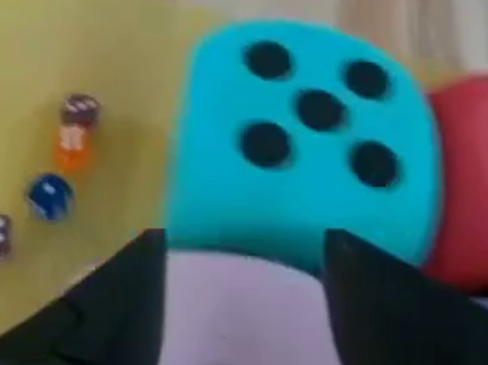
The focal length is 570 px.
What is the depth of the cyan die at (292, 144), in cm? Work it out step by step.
True span ≈ 7.9 cm
Edges: (178, 127), (440, 167)
Span in pixels = √((440 - 178)² + (167 - 127)²) = 265 px
Distance = focal length · true span / span in pixels = 570 · 7.9 / 265 = 17.0 cm
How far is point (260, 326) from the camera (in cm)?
13.2
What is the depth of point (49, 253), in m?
0.217
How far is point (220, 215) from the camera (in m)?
0.155
